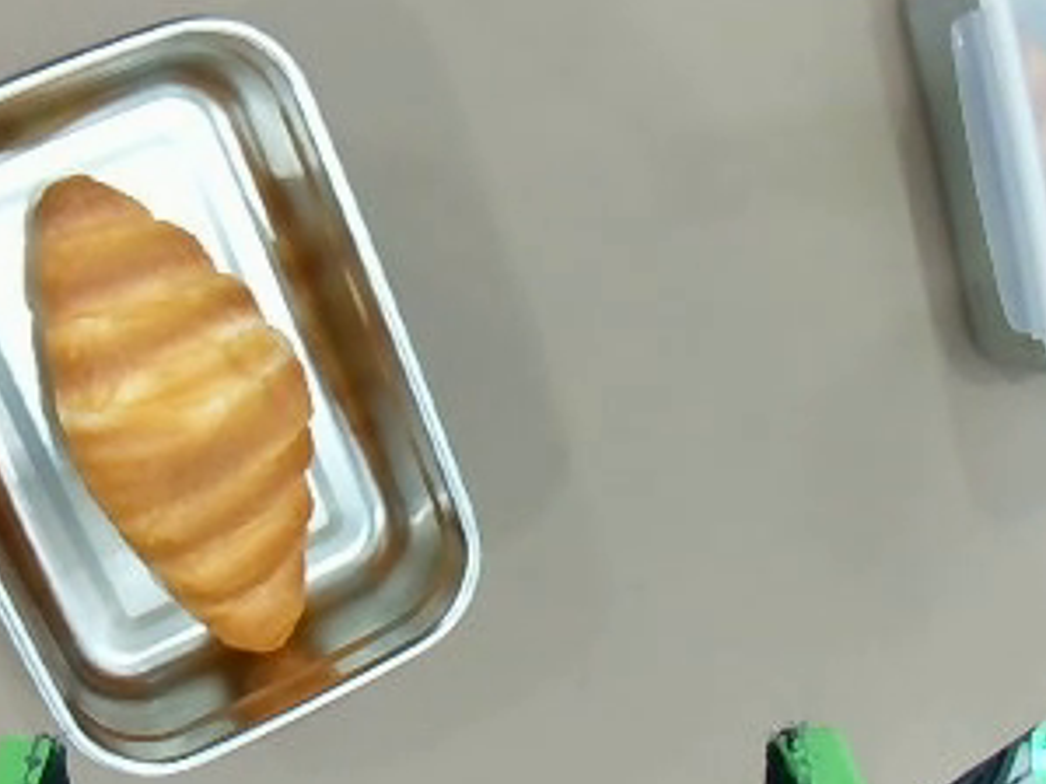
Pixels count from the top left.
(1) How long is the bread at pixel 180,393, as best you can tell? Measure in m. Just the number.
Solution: 0.126
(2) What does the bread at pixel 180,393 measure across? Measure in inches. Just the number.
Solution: 2.6
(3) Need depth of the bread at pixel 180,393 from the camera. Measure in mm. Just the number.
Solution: 328
